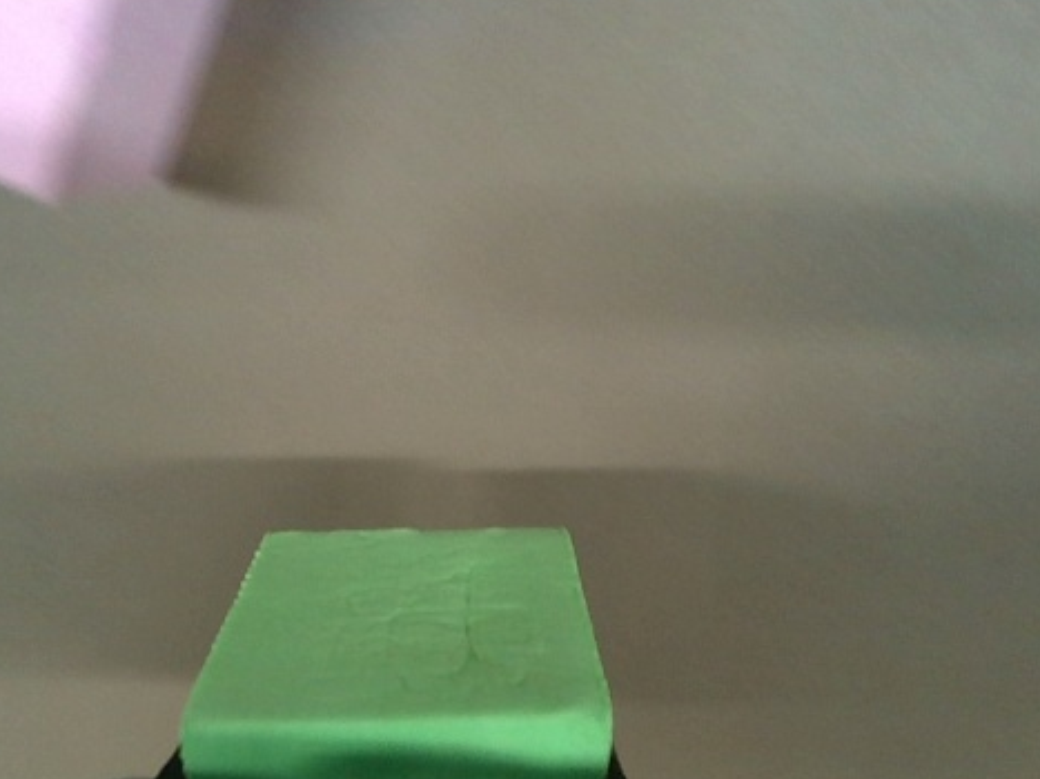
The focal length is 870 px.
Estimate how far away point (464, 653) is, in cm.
13.2
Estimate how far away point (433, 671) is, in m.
0.128
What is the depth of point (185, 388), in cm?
22.6
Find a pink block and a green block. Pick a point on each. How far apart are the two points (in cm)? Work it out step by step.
Pink block: at (18, 34), depth ≈ 14.4 cm
Green block: at (395, 735), depth ≈ 11.8 cm
Gap across the image ≈ 12.7 cm
Depth gap = 14.4 - 11.8 = 2.6 cm
Total distance = √(gap across the image² + depth gap²) = √(12.7² + 2.6²) = 13.0 cm
